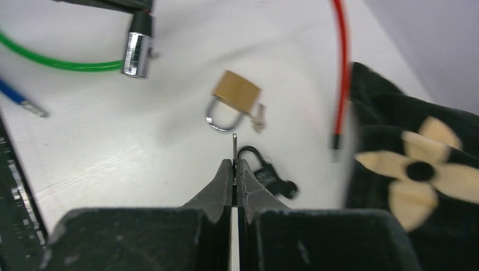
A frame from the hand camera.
What's your best estimate of how long the small brass padlock @ column 236, row 92 is? Answer: Around 9.6 cm.
Confirm or deny: the small brass padlock @ column 236, row 92 is wider than 3.3 cm. Yes or no? Answer: Yes.
Where along the depth axis is the small brass padlock @ column 236, row 92, counting from the camera? Answer: Around 39.3 cm.
How far away from the viewer does the black padlock @ column 280, row 186 sit? Answer: Around 35.6 cm.
